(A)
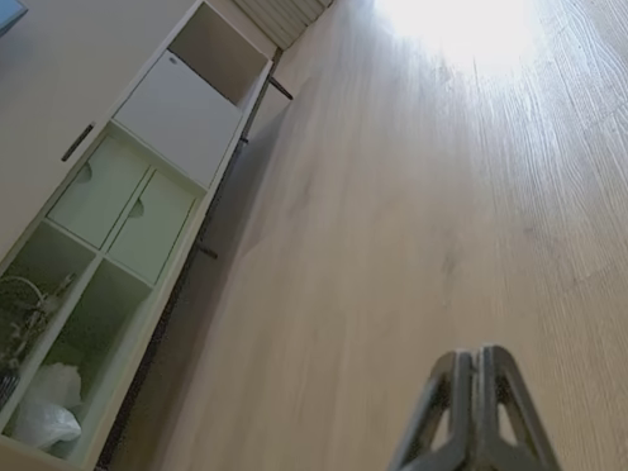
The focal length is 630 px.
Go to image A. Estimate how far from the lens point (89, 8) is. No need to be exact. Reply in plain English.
The camera sees point (89, 8) at a depth of 2.6 metres.
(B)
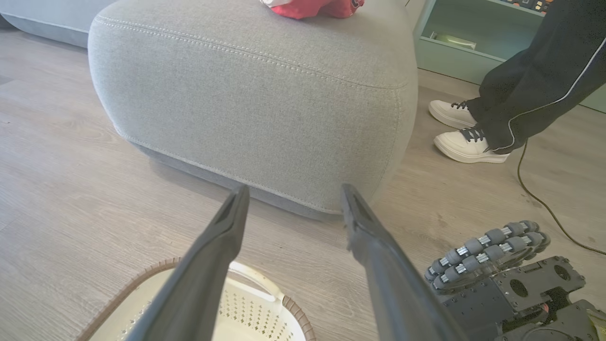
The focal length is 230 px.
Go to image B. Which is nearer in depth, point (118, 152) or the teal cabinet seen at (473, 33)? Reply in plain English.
Measured from the camera, the closer of point (118, 152) and the teal cabinet seen at (473, 33) is point (118, 152).
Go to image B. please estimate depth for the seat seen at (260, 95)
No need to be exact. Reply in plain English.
From the look of it, the seat seen at (260, 95) is 0.3 metres from the camera.
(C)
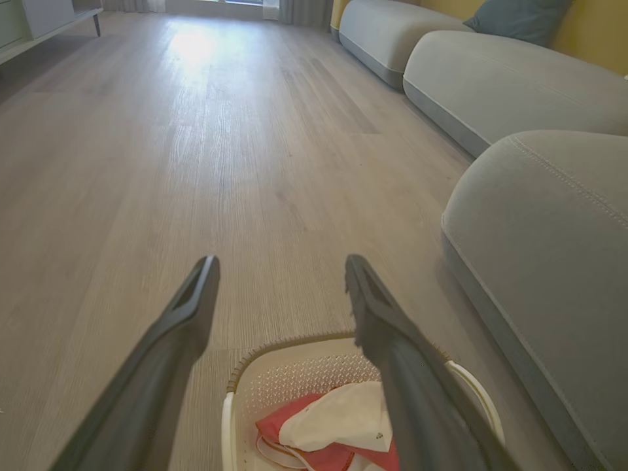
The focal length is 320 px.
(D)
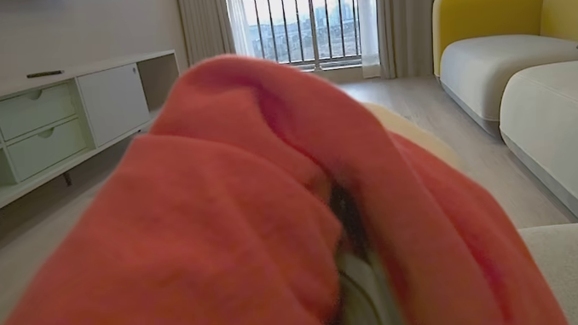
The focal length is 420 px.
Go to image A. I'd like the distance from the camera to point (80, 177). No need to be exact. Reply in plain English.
The range from the camera to point (80, 177) is 1.7 metres.
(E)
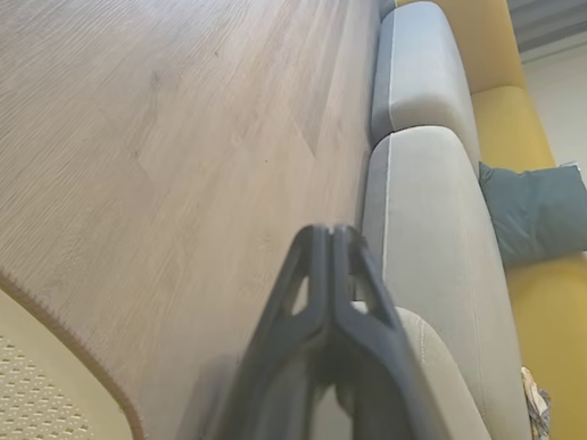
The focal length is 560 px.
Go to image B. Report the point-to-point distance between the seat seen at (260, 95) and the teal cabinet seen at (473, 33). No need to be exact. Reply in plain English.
A string stretched from the seat seen at (260, 95) to the teal cabinet seen at (473, 33) would measure 1.6 metres.
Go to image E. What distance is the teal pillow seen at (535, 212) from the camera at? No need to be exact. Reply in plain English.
The teal pillow seen at (535, 212) has a depth from the camera of 1.9 metres.
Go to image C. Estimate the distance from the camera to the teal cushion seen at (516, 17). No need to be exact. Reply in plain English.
From where the picture was taken, the teal cushion seen at (516, 17) is about 1.4 metres away.
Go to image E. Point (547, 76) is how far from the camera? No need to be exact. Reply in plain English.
The camera is separated from point (547, 76) by 3.2 metres.
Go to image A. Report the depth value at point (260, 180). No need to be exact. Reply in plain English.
The picture puts point (260, 180) at a depth of 2.3 metres.
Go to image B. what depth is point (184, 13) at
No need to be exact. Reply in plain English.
From the look of it, point (184, 13) is 0.3 metres from the camera.
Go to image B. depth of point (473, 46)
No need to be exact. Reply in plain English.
Seen from the camera, point (473, 46) lies at a depth of 1.3 metres.
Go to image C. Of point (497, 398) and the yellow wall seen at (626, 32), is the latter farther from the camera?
yes
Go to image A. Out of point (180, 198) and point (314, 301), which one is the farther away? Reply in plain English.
Seen from the camera, of point (180, 198) and point (314, 301) the further one is point (180, 198).
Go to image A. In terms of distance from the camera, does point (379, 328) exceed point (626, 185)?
yes
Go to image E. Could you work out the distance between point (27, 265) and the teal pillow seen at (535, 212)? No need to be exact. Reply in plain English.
The segment joining point (27, 265) and the teal pillow seen at (535, 212) has a length of 1.7 metres.
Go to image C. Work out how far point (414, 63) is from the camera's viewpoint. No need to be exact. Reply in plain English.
Measured from the camera, point (414, 63) is 1.5 metres away.
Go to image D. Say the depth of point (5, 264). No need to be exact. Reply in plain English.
Looking through the camera, point (5, 264) is about 1.3 metres away.
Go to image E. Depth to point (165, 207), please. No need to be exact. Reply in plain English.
Measured from the camera, point (165, 207) is 0.8 metres away.
